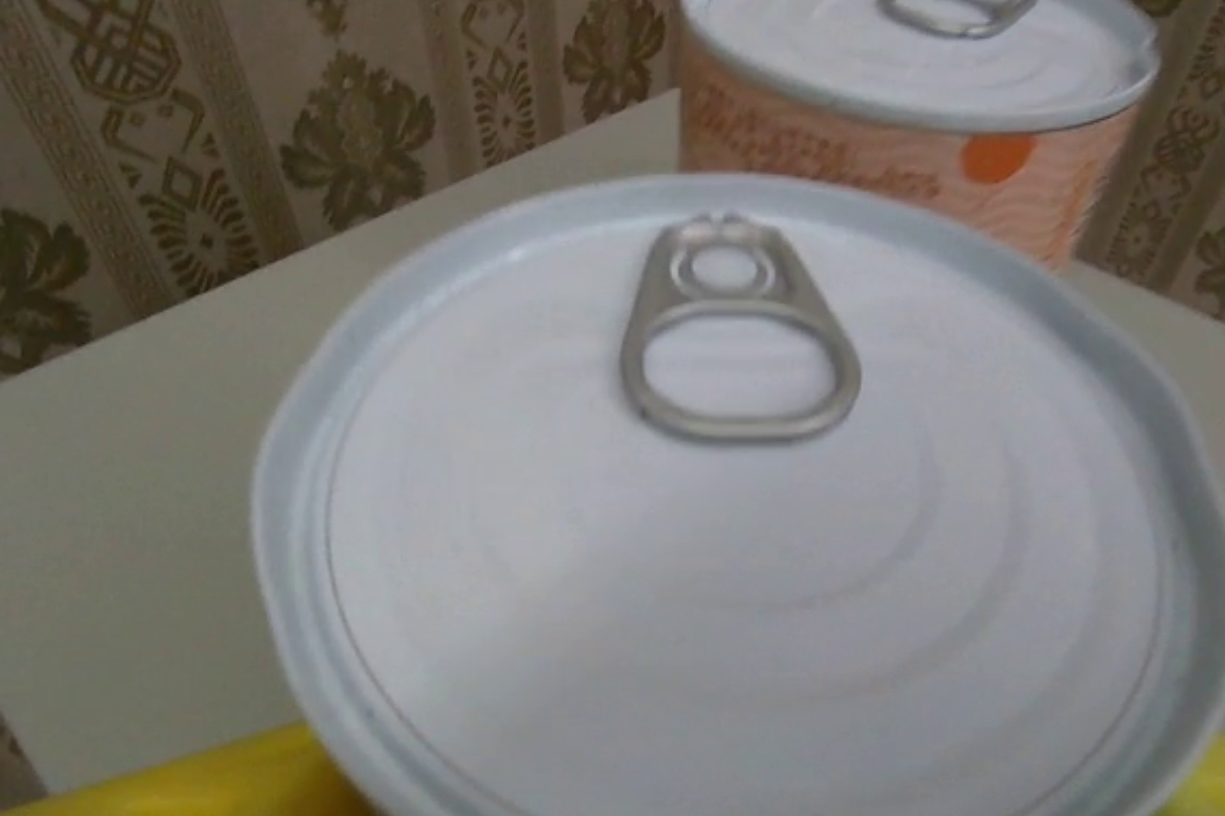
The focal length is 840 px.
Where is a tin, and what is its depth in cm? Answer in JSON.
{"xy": [963, 78], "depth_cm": 11.9}
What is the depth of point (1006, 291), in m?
0.088
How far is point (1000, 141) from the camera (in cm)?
11.0
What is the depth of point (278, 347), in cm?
16.4
